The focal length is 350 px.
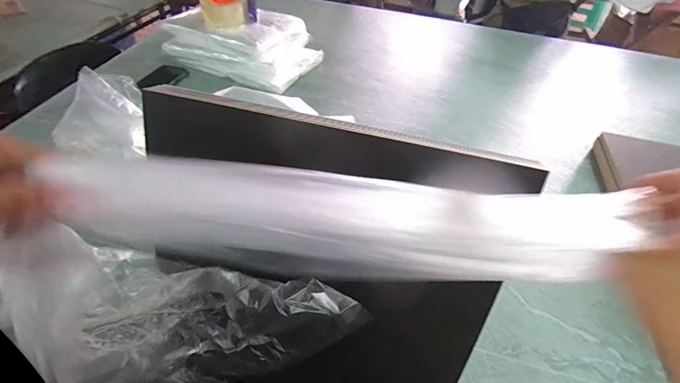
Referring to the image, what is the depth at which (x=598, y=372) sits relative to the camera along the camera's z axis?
462 mm

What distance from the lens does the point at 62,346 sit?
0.29 meters

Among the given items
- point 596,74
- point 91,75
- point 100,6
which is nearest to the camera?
point 91,75

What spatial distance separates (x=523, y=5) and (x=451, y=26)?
0.63 metres

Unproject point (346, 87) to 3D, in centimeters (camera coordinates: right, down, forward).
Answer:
(1.7, -27.4, 93.1)

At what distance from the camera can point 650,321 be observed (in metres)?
0.19

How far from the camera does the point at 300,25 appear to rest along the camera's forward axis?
1.01 meters

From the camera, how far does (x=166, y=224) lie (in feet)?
0.79

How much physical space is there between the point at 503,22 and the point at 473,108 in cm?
110.9

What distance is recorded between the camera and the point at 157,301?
1.249ft

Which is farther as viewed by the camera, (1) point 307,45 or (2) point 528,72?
(2) point 528,72

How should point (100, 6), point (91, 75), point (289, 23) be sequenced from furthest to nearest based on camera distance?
point (100, 6), point (289, 23), point (91, 75)

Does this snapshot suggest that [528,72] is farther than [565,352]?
Yes

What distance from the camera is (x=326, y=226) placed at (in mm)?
224

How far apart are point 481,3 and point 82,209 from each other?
2055 millimetres

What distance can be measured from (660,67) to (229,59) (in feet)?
4.52

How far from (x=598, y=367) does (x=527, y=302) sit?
10.9cm

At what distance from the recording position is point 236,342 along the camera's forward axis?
0.45 m

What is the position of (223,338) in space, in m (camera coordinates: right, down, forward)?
(-0.151, 0.190, 0.454)

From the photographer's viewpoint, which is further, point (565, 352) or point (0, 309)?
point (565, 352)

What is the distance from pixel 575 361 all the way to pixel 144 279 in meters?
0.56

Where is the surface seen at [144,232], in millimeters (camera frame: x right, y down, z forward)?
(-138, 29, 247)

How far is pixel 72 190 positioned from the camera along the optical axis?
9.35 inches
